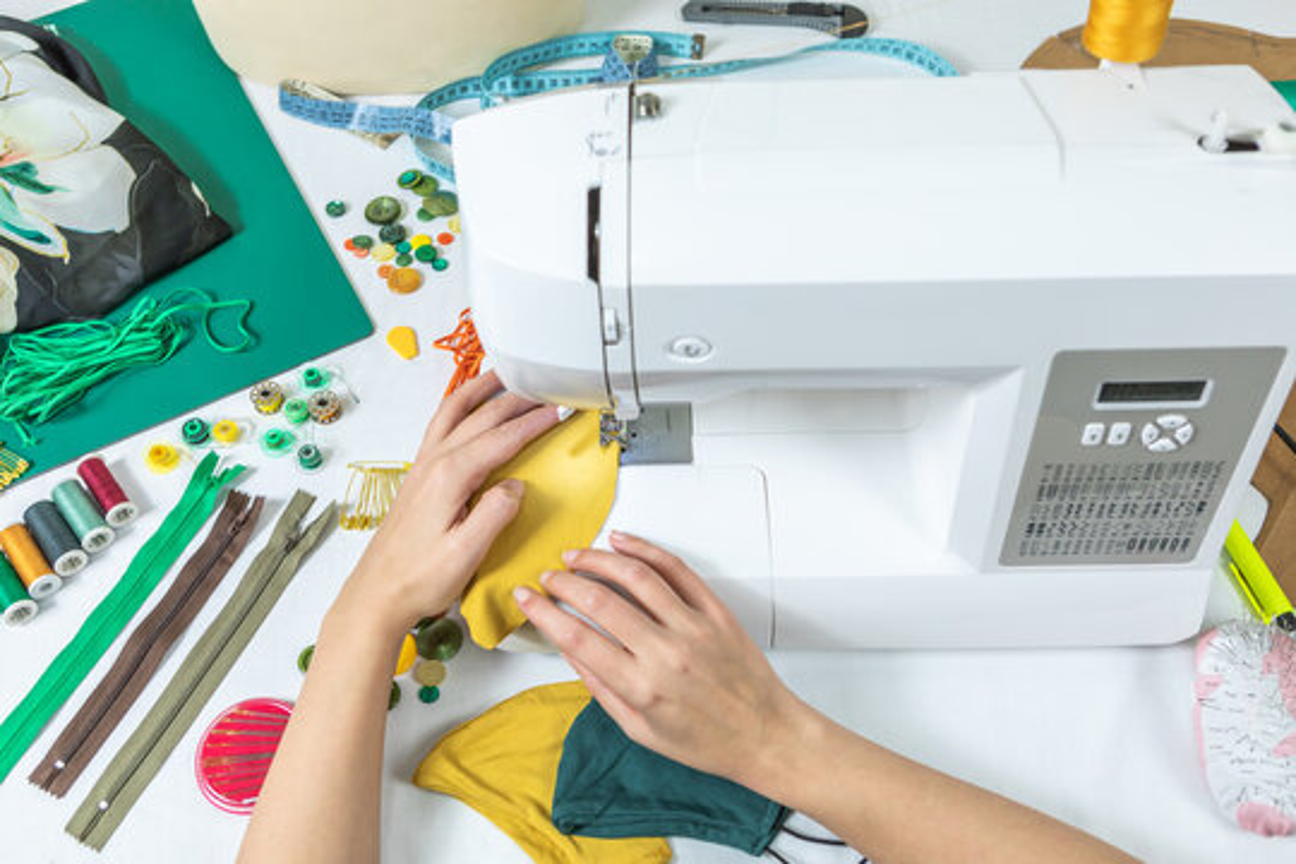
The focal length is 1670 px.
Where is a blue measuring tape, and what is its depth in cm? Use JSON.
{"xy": [538, 80], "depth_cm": 118.0}
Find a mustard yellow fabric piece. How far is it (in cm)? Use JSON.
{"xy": [543, 522], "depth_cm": 86.6}
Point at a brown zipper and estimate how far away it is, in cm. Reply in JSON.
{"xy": [150, 646], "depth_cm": 91.6}
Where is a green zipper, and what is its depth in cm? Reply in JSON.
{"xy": [200, 675], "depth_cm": 90.2}
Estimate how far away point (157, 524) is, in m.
0.971
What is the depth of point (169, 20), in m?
1.265
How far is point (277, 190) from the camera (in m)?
1.144
